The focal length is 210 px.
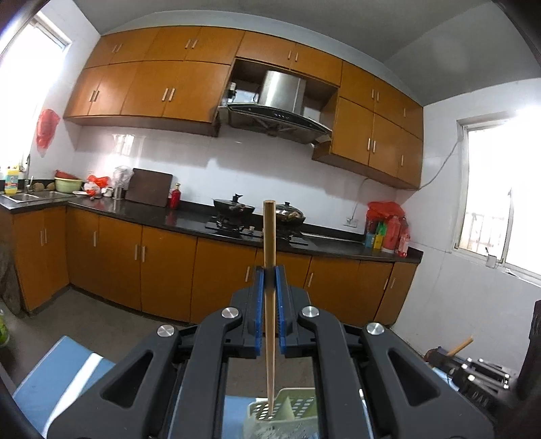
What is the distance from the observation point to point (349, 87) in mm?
1473

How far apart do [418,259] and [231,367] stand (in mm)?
1825

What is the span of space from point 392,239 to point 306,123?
1.306 m

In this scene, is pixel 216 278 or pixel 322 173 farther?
pixel 322 173

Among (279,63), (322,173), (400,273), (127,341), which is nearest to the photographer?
(127,341)

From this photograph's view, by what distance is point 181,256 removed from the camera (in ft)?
4.023

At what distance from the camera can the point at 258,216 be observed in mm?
1828

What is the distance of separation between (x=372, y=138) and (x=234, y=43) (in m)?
1.437

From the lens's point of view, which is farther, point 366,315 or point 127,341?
point 366,315

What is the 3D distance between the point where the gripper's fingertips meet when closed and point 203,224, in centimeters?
134.0

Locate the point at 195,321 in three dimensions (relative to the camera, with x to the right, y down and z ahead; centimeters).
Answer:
(-53.4, 73.6, 130.7)

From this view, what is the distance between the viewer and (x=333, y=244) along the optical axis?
1.687m

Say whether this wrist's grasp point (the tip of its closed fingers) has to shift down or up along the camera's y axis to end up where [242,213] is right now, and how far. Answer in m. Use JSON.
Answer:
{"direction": "up", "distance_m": 0.077}

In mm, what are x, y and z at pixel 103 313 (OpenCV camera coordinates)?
(-1233, 699, 1062)

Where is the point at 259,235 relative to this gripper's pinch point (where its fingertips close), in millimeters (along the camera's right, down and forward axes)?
(-71, 75, 1309)

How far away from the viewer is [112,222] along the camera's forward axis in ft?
3.622

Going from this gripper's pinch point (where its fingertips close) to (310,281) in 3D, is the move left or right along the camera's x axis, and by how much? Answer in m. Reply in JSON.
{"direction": "right", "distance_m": 0.285}

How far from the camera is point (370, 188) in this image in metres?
2.035

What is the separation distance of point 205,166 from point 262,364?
161.3 cm

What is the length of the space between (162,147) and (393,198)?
2.486 meters

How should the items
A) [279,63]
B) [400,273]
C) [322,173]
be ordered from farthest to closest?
[322,173] > [400,273] > [279,63]

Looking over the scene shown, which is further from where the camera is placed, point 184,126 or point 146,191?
point 146,191

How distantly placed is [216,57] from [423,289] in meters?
2.698

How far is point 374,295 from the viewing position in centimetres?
154.6

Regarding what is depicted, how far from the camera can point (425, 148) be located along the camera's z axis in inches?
65.58

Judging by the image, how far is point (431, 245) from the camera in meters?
1.503

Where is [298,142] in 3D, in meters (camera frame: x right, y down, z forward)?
(0.267, -0.718, 1.843)
